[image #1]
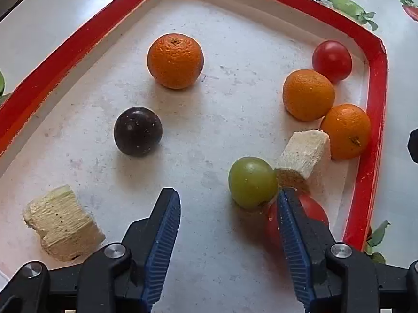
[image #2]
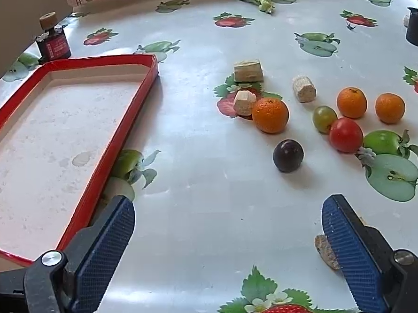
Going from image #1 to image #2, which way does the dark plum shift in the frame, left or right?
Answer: right
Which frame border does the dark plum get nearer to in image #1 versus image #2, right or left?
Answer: left
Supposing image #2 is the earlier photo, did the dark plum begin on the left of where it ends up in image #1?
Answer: no
